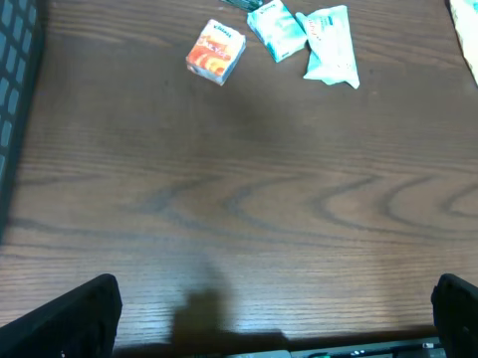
[INFO] the orange box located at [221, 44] distance from fingertips (inches): 15.5
